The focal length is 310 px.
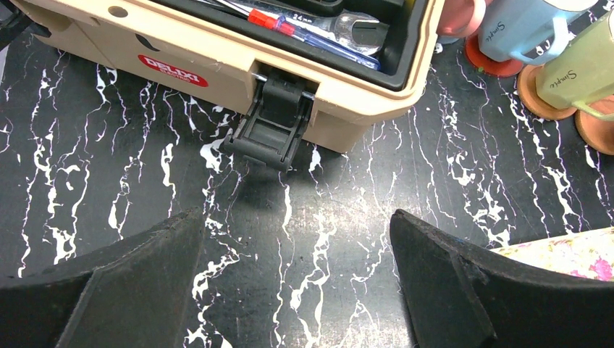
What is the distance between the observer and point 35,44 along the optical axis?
39.5 cm

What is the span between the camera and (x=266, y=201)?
37.0 centimetres

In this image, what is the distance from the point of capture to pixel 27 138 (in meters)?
0.37

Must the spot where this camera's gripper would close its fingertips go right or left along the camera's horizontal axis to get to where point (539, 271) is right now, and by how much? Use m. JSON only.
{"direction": "right", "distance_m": 0.062}

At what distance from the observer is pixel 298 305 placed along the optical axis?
0.34 metres

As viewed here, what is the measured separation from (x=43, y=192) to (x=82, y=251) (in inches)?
3.31

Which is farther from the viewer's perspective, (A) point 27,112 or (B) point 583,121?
(B) point 583,121

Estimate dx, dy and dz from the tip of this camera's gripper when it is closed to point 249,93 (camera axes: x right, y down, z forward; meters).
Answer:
(-0.039, -0.085, 0.102)

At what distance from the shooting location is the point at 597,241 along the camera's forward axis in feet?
1.26

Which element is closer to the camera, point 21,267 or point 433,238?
point 433,238

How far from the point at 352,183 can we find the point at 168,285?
297 mm

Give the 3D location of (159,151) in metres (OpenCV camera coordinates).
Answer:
(-0.170, -0.031, 0.375)

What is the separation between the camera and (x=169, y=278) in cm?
10.9

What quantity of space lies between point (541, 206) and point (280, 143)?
35.9 cm

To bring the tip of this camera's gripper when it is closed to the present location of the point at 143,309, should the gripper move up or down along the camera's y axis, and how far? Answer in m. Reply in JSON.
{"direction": "down", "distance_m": 0.021}

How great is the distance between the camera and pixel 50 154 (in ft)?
1.19

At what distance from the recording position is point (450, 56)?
43.8 cm

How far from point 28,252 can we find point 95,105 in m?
0.18

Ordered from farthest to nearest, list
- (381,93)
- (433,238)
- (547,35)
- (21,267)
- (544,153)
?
(544,153), (547,35), (21,267), (381,93), (433,238)

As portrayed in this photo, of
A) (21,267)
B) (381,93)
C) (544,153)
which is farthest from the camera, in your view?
(544,153)

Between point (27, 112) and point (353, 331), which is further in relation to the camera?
point (27, 112)

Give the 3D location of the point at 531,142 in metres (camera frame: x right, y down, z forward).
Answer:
(0.307, -0.046, 0.414)

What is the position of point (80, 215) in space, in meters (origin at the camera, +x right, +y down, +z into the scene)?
(-0.250, 0.044, 0.350)

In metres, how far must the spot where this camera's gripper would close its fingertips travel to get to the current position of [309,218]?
0.22

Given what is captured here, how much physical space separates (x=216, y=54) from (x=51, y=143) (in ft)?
0.92

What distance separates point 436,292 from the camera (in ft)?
0.33

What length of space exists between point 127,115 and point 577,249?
1.890 ft
